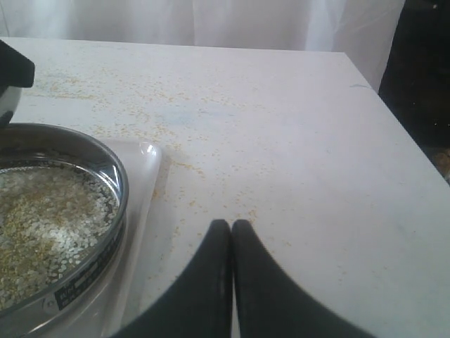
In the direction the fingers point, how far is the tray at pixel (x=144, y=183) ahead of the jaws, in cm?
~22.7 cm
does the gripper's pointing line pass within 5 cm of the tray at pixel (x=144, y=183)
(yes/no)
no
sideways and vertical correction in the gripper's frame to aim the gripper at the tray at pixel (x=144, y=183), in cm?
8.2 cm to the left; 8.0 cm down
